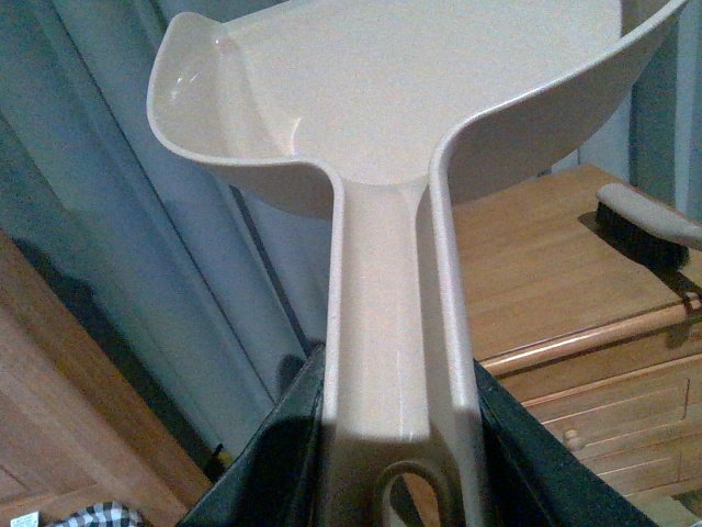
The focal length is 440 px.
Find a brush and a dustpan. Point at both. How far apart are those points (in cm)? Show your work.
Brush: at (654, 235), depth ≈ 50.5 cm
Dustpan: at (366, 115), depth ≈ 21.3 cm
Difference across the image ≈ 34.8 cm
Depth difference = 50.5 − 21.3 = 29.2 cm
Total distance = √(difference across the image² + depth difference²) = √(34.8² + 29.2²) = 45.4 cm
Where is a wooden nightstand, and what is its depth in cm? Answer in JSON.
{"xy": [590, 337], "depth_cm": 47.8}
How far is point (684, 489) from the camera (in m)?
0.66
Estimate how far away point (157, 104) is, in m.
0.19
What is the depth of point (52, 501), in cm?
49.4
